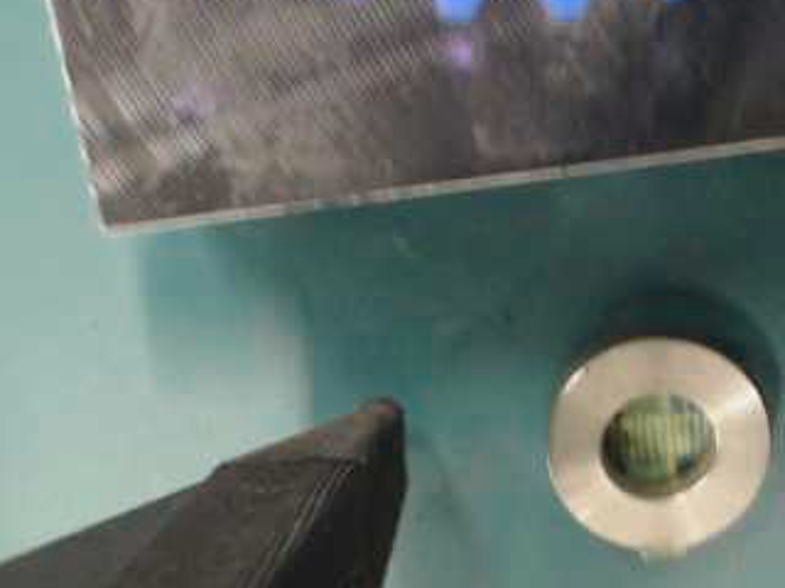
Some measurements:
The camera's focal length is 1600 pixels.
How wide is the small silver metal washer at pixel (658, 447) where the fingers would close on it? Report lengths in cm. I'd put it at 2.3 cm.
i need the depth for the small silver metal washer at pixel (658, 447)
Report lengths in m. Somewhere near 0.169 m.
